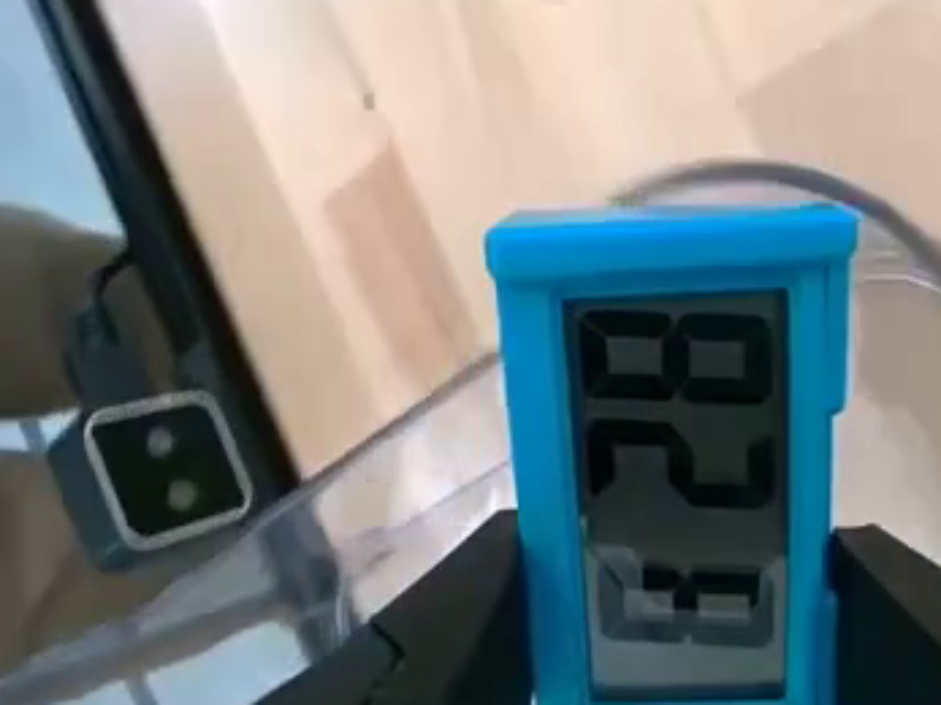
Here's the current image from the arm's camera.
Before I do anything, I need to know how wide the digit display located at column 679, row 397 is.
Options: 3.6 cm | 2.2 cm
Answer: 2.2 cm
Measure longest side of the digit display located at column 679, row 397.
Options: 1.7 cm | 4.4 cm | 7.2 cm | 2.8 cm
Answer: 4.4 cm
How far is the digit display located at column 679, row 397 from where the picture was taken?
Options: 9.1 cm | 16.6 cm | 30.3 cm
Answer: 9.1 cm
